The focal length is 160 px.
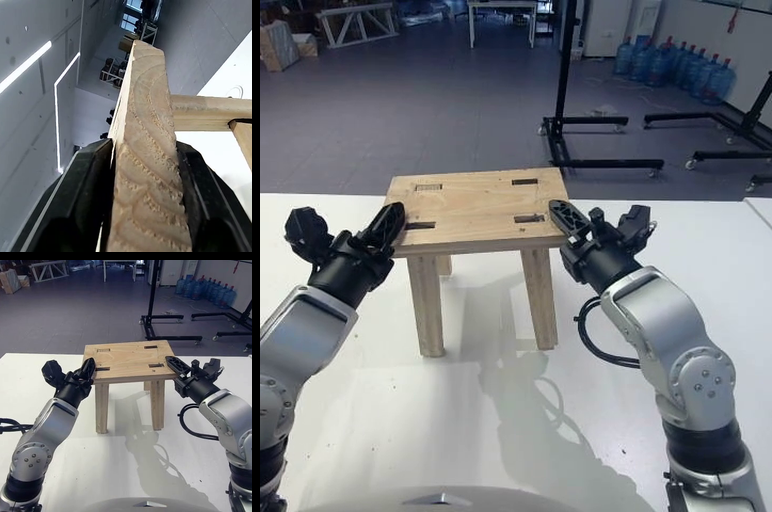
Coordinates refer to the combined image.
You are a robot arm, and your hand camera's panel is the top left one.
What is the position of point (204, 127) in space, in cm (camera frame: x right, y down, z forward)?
(7.4, 0.1, 14.6)

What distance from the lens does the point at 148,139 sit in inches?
3.01

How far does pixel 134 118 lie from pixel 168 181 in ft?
0.12

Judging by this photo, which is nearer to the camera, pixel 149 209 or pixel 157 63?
pixel 149 209

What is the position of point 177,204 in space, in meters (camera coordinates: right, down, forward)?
(0.020, 0.031, 0.061)

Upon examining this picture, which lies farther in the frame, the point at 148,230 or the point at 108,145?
the point at 108,145

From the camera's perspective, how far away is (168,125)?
0.276 ft

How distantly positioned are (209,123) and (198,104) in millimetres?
27

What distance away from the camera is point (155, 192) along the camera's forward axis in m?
0.06

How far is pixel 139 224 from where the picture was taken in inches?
2.26

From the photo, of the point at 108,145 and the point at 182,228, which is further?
the point at 108,145

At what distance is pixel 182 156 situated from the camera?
6.7 centimetres

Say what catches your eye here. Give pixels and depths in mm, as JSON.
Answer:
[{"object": "crossbar", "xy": [225, 113], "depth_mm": 129}]

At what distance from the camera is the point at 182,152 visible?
70 mm

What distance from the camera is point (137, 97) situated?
0.10 meters

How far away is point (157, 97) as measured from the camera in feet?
0.32

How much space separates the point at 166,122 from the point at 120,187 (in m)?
0.04

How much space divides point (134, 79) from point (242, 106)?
0.10m
